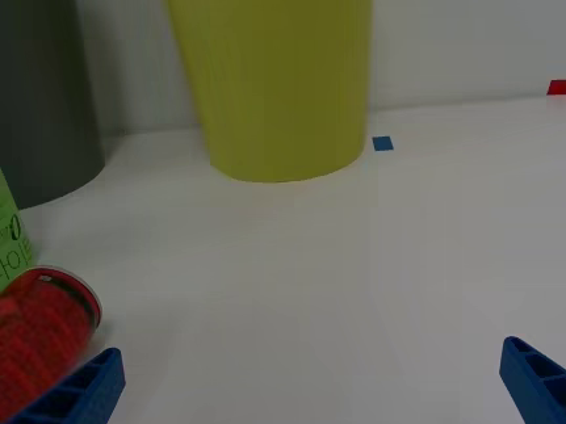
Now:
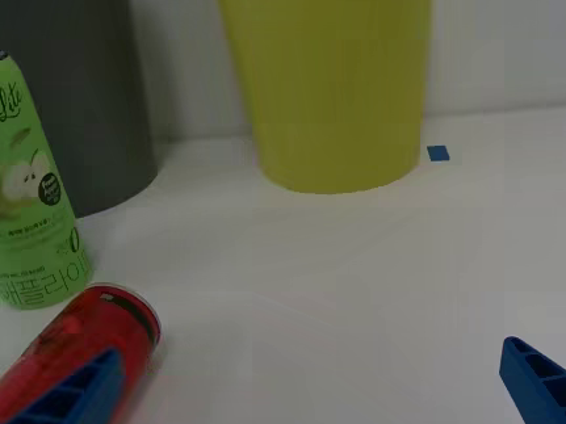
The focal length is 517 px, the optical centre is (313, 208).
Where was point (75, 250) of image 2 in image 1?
[16, 238]
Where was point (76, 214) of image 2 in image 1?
[19, 206]
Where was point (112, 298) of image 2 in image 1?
[50, 279]
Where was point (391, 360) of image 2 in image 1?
[329, 334]
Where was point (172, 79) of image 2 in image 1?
[120, 72]
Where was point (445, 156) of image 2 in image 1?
[389, 146]
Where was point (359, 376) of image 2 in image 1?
[297, 350]
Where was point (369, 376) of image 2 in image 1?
[307, 349]
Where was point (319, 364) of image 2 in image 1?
[260, 340]
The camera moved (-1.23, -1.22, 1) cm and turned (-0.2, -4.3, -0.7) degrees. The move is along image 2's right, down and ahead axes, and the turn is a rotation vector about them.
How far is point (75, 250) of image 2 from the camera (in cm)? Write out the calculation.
In image 1: (16, 238)
Lens distortion: small
Without the rotation = (16, 238) rotated by (0.2, 4.3, 0.7) degrees = (65, 232)
Disparity in y = 232 − 250 = -18 px
Pixels from centre = 232 − 208 = 24 px
Depth = (focal length × move down − pixels from centre × move ahead) ÷ disparity = (517 × (-1.22) − 24 × 1) ÷ (-18) = (-630.74 − 24) ÷ (-18) = -654.74 ÷ (-18) = 36.4 cm
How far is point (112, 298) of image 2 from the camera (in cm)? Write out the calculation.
In image 1: (50, 279)
Lens distortion: small
Without the rotation = (50, 279) rotated by (0.2, 4.3, 0.7) degrees = (96, 272)
Disparity in y = 272 − 298 = -26 px
Pixels from centre = 272 − 208 = 64 px
Depth = (focal length × move down − pixels from centre × move ahead) ÷ disparity = (517 × (-1.22) − 64 × 1) ÷ (-26) = (-630.74 − 64) ÷ (-26) = -694.74 ÷ (-26) = 26.7 cm
